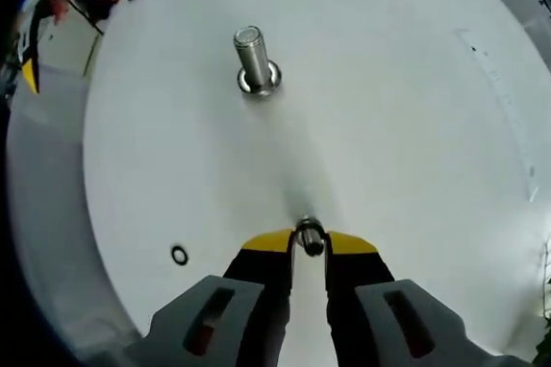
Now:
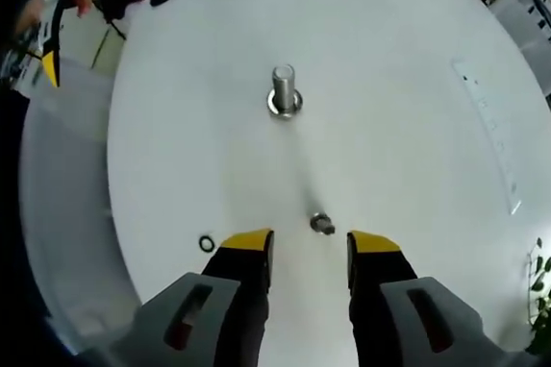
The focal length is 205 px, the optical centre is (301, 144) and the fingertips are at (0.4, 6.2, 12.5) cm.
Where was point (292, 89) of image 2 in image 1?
[264, 59]
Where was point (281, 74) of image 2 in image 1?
[243, 37]
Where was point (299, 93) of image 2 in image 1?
[276, 66]
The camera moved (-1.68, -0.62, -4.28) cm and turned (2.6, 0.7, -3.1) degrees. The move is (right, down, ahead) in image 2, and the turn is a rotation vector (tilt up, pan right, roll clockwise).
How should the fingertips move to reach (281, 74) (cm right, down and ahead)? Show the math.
In image 1: (243, 37)
Lens distortion: too large to triangulate
Depth by eye ≈ 15.9 cm
Right of the camera ≈ -1.6 cm
Down from the camera ≈ -5.7 cm
Offset = (right, down, depth) - fingertips = (-1.6, -5.7, 15.9) - (0.4, 6.2, 12.5) = (-2.0, -11.9, 3.4) cm
Is that point where the fingertips would close? no
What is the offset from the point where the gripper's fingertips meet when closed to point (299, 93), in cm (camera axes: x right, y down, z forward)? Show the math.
In image 1: (276, 66)
Lens distortion: small
With the camera's turn undone = (276, 66) rotated by (-2.6, -0.7, 3.1) degrees = (278, 75)
Disparity in x = 278 - 299 = -21 px
Pixels from centre = 278 - 301 = -23 px
Depth = (focal length * move right - pixels from centre * move ahead) / disparity = (205 * (-1.68) - (-23) * (-4.28)) / (-21) = (-344.4 - 98.44) / (-21) = -442.84 / (-21) = 21.1 cm
Right of the camera ≈ -0.2 cm
Down from the camera ≈ -5.4 cm
Offset = (right, down, depth) - fingertips = (-0.2, -5.4, 21.1) - (0.4, 6.2, 12.5) = (-0.6, -11.6, 8.6) cm
Is that point where the fingertips would close? no
